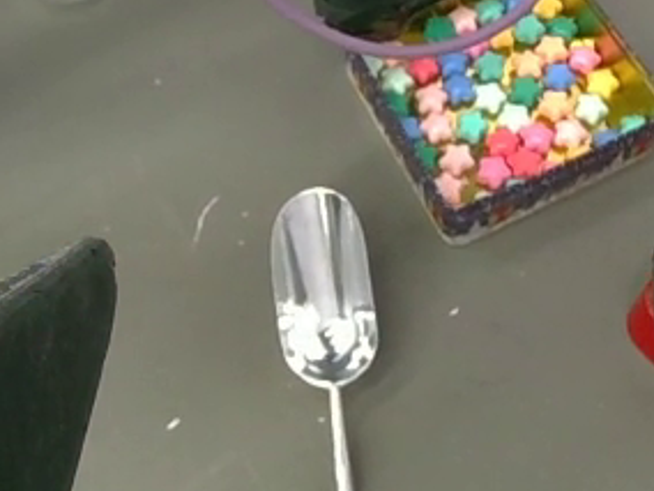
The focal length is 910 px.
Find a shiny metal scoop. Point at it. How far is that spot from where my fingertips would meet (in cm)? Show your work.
Where the fingertips would meet: pixel (382, 259), depth: about 14.9 cm
Shiny metal scoop: pixel (321, 261), depth: about 54.5 cm
Forward = object depth - fingertip depth = 54.5 - 14.9 = 39.6 cm
Right of the fingertips: about -4.7 cm
Down from the fingertips: about 5.5 cm
Straight-line distance = sqrt(forward^2 + right^2 + down^2) = sqrt(39.6^2 + (-4.7)^2 + 5.5^2) = 40.3 cm
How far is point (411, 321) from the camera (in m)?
0.579
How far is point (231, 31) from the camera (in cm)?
69.3
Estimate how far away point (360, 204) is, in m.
0.620
